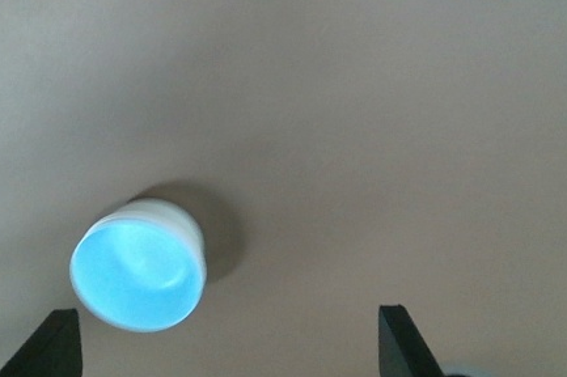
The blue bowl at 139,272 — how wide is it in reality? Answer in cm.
roughly 12.2 centimetres
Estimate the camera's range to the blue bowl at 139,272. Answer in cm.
48.4 centimetres or so.
